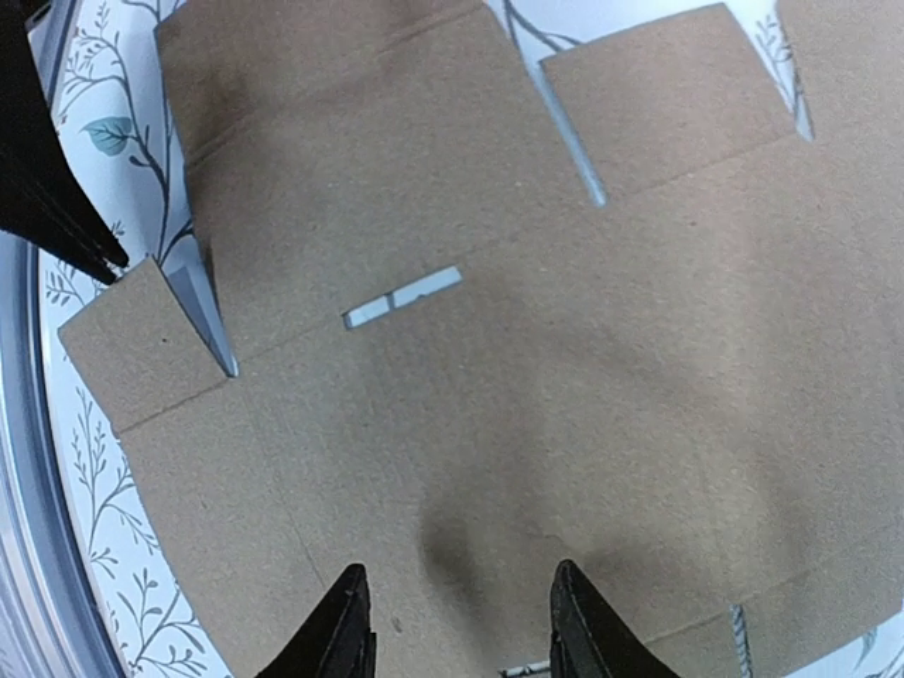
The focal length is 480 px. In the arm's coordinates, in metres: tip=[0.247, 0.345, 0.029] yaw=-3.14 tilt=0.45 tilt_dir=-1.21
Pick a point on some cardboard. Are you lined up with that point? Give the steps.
Cardboard: at (647, 394)
Where the gripper would land: (472, 548)
Gap right in the picture ≈ 0.041 m
Gap up in the picture ≈ 0.038 m
Picture right, in the arm's axes = (cos(yaw), sin(yaw)) = (cos(-3.14), sin(-3.14)) = (-1.000, -0.002)
Picture up, in the arm's axes = (-sin(yaw), cos(yaw)) = (0.002, -1.000)
Move = gap right * picture right + gap up * picture up = 0.041 * (-1.000, -0.002) + 0.038 * (0.002, -1.000) = (-0.041, -0.038) m
New position = tip + move = (0.247, 0.345) + (-0.041, -0.038) = (0.206, 0.307) m
Distance to move = sqrt((-0.041)^2 + (-0.038)^2) = 0.056 m
Lined up (within 0.02 m)? 0.056 >= 0.02, so no
